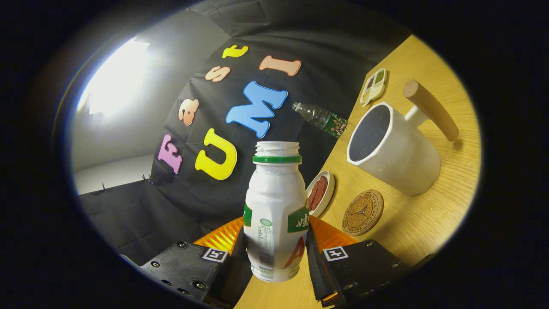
round cork coaster pixel: column 363, row 213
the white cup observed depth: 9.2 cm
white plastic bottle (x, y): column 275, row 206
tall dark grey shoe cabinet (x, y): Not visible
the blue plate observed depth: Can't see any blue plate
